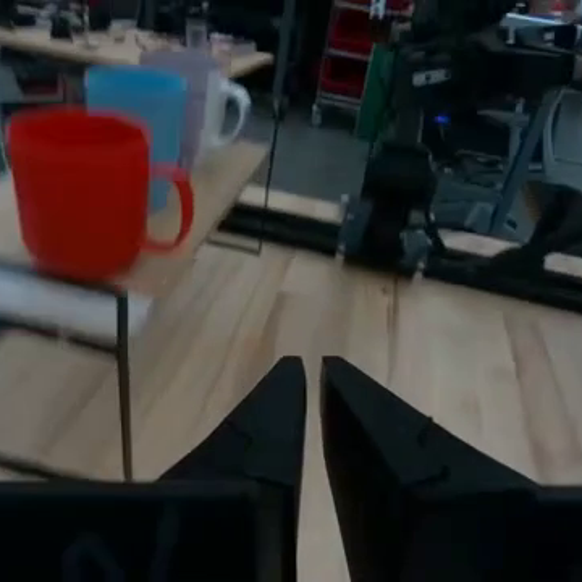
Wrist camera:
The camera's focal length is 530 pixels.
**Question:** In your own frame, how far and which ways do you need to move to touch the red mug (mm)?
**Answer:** 121 mm left / 20 mm up / 213 mm forward

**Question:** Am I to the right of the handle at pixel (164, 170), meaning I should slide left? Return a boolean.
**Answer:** true

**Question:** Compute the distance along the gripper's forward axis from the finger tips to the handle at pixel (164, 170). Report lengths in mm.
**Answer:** 254 mm

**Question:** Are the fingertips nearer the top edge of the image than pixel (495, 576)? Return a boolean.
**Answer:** true

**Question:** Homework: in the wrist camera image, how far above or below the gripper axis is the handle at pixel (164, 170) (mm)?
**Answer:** 17 mm up

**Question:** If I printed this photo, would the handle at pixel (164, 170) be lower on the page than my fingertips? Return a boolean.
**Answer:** false

